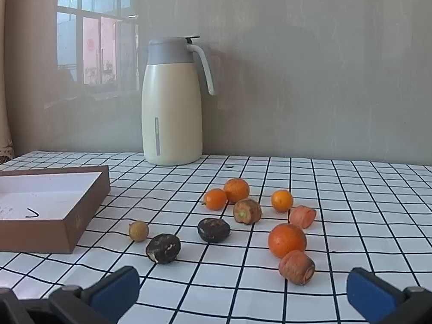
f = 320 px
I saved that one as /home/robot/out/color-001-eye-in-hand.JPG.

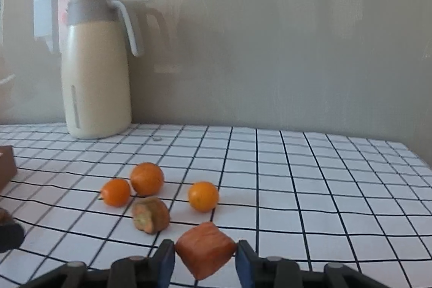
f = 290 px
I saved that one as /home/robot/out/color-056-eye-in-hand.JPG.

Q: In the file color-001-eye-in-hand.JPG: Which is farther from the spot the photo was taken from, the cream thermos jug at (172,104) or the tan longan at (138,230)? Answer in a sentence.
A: Checking the cream thermos jug at (172,104) against the tan longan at (138,230), the farther from the camera turns out to be the cream thermos jug.
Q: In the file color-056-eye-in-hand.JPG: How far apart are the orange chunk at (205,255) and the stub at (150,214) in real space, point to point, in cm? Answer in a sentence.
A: The distance of the orange chunk at (205,255) from the stub at (150,214) is about 13.9 cm.
